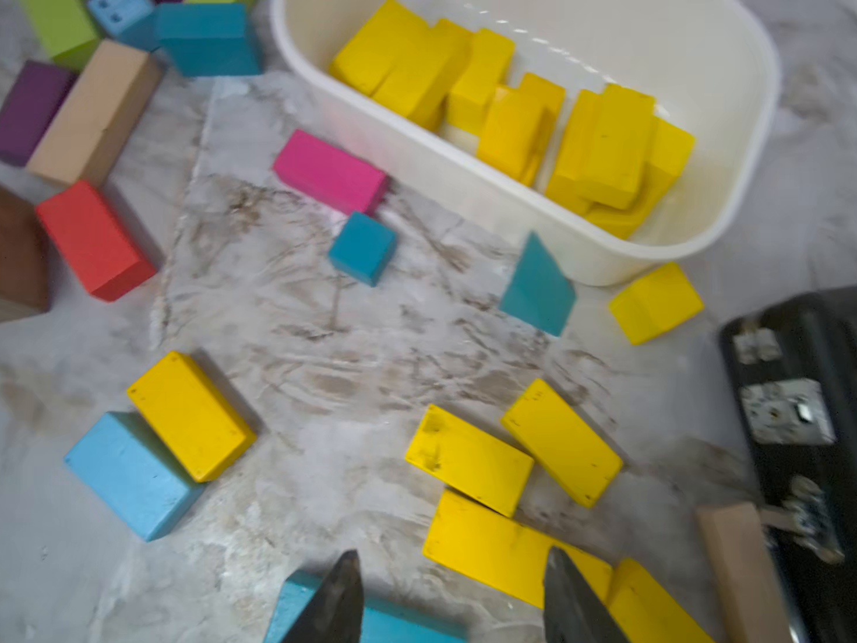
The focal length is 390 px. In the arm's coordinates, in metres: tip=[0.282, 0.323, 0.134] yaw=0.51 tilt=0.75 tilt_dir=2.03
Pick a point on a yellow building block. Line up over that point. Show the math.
Yellow building block: at (184, 409)
Where the gripper would land: (444, 521)
Offset right in the image: about -0.130 m
Offset up in the image: about 0.046 m
Image right, in the arm's axes = (cos(yaw), sin(yaw)) = (cos(0.51), sin(0.51)) = (0.873, 0.488)
Image up, in the arm's axes = (-sin(yaw), cos(yaw)) = (-0.488, 0.873)
Move = offset right * image right + offset up * image up = -0.130 * (0.873, 0.488) + 0.046 * (-0.488, 0.873) = (-0.136, -0.023) m
New position = tip + move = (0.282, 0.323) + (-0.136, -0.023) = (0.146, 0.300) m
Length of the move = sqrt((-0.136)^2 + (-0.023)^2) = 0.138 m
Lined up before the move (within 0.02 m)? 0.138 >= 0.02, so no
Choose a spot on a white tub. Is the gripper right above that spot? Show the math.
White tub: at (690, 52)
Where the gripper would land: (444, 521)
Offset right in the image: about 0.139 m
Offset up in the image: about 0.245 m
Image right, in the arm's axes = (cos(yaw), sin(yaw)) = (cos(0.51), sin(0.51)) = (0.873, 0.488)
Image up, in the arm's axes = (-sin(yaw), cos(yaw)) = (-0.488, 0.873)
Move = offset right * image right + offset up * image up = 0.139 * (0.873, 0.488) + 0.245 * (-0.488, 0.873) = (0.002, 0.282) m
New position = tip + move = (0.282, 0.323) + (0.002, 0.282) = (0.284, 0.605) m
Length of the move = sqrt(0.002^2 + 0.282^2) = 0.282 m
Lined up (within 0.02 m)? 0.282 >= 0.02, so no
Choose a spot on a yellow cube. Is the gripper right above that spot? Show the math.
Yellow cube: at (658, 302)
Where the gripper would land: (444, 521)
Offset right in the image: about 0.110 m
Offset up in the image: about 0.103 m
Image right, in the arm's axes = (cos(yaw), sin(yaw)) = (cos(0.51), sin(0.51)) = (0.873, 0.488)
Image up, in the arm's axes = (-sin(yaw), cos(yaw)) = (-0.488, 0.873)
Move = offset right * image right + offset up * image up = 0.110 * (0.873, 0.488) + 0.103 * (-0.488, 0.873) = (0.046, 0.144) m
New position = tip + move = (0.282, 0.323) + (0.046, 0.144) = (0.328, 0.467) m
Length of the move = sqrt(0.046^2 + 0.144^2) = 0.151 m
Lined up (within 0.02 m)? 0.151 >= 0.02, so no
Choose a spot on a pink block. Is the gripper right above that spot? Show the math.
Pink block: at (313, 166)
Where the gripper would land: (444, 521)
Offset right in the image: about -0.080 m
Offset up in the image: about 0.178 m
Image right, in the arm's axes = (cos(yaw), sin(yaw)) = (cos(0.51), sin(0.51)) = (0.873, 0.488)
Image up, in the arm's axes = (-sin(yaw), cos(yaw)) = (-0.488, 0.873)
Move = offset right * image right + offset up * image up = -0.080 * (0.873, 0.488) + 0.178 * (-0.488, 0.873) = (-0.157, 0.116) m
New position = tip + move = (0.282, 0.323) + (-0.157, 0.116) = (0.125, 0.439) m
Length of the move = sqrt((-0.157)^2 + 0.116^2) = 0.195 m
Lined up (within 0.02 m)? 0.195 >= 0.02, so no
